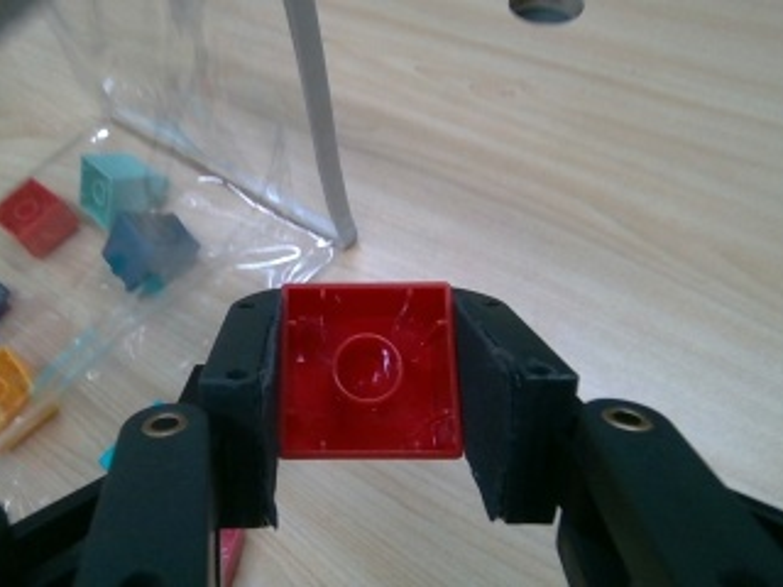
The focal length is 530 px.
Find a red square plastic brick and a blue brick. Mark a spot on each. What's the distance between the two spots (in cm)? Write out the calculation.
Red square plastic brick: pixel (368, 407), depth ~ 9.6 cm
Blue brick: pixel (150, 250), depth ~ 25.6 cm
Offset across the image ~ 9.9 cm
Depth offset = 25.6 - 9.6 = 16.0 cm
Total distance = sqrt(offset across the image**2 + depth offset**2) = sqrt(9.9**2 + 16.0**2) = 18.8 cm
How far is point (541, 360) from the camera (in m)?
0.075
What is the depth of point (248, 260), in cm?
27.9
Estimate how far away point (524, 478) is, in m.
0.076
